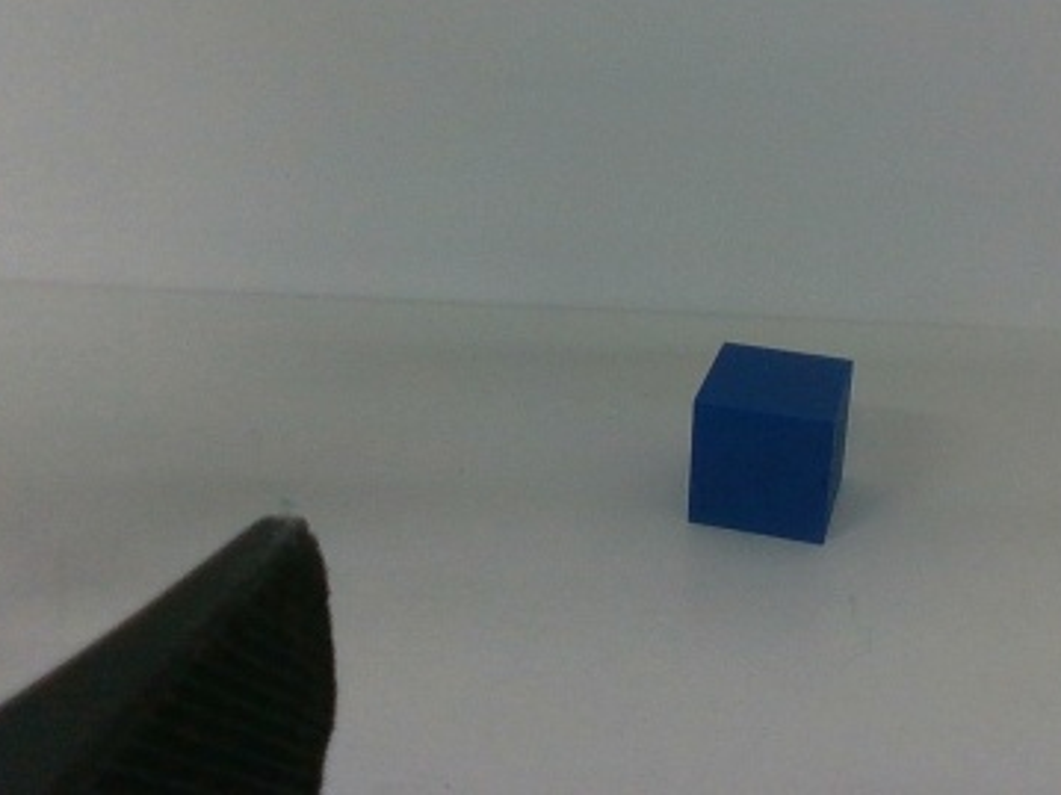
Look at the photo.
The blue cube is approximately 52 millimetres in width.
